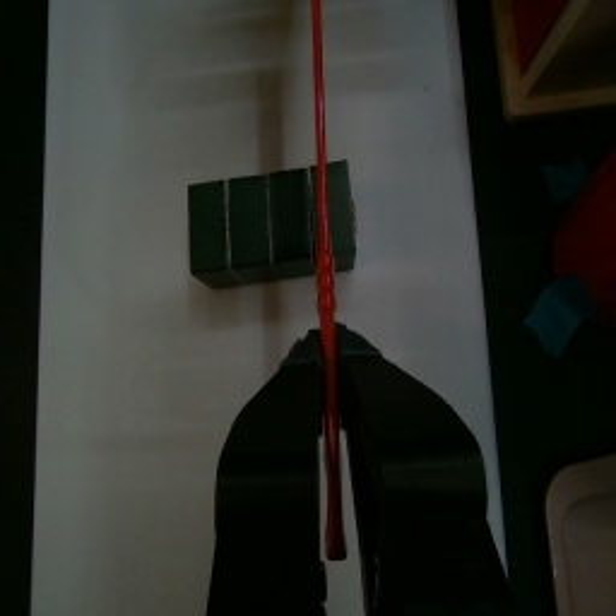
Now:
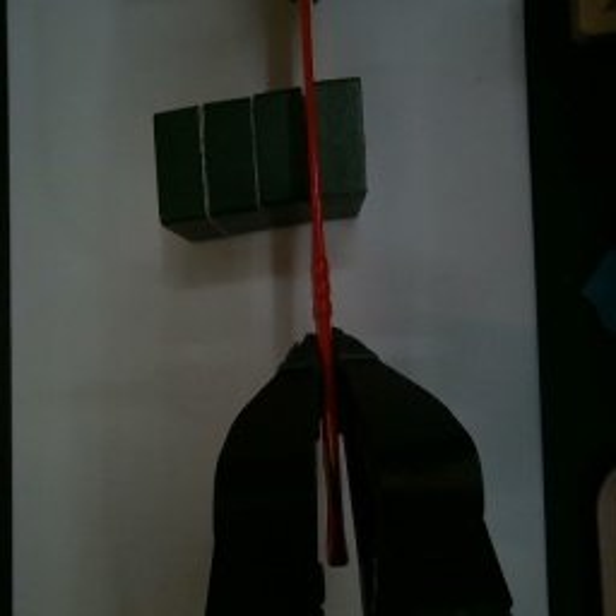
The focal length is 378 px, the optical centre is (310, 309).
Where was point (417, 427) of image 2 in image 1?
on the gripper
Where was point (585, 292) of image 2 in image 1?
[530, 319]
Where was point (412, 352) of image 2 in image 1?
hidden
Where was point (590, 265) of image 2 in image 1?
[533, 296]
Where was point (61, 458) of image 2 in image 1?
[80, 473]
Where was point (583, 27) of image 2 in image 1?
[511, 110]
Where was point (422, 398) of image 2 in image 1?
on the gripper
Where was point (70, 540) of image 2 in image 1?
[86, 548]
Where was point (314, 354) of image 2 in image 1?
on the gripper
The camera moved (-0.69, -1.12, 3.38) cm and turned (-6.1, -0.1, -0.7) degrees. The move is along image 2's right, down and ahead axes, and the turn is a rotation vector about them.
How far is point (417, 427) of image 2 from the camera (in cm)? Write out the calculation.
Same point in image 1: it moves with the camera, so can't triangulate
Depth ≈ 7.9 cm
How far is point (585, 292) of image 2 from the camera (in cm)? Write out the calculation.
Same point in image 1: (530, 319)
Lens distortion: small
Corrected for the turn = (530, 319) rotated by (6.1, 0.1, 0.7) degrees = (532, 281)
Parallax in x = 532 - 585 = -53 px
Pixels from centre = 532 - 310 = 222 px
Depth = (focal length · move right - pixels from centre · move ahead) / parallax = (378 · (-0.69) - 222 · 3.38) / (-53) = (-260.82 - 750.36) / (-53) = -1011.18 / (-53) = 19.1 cm
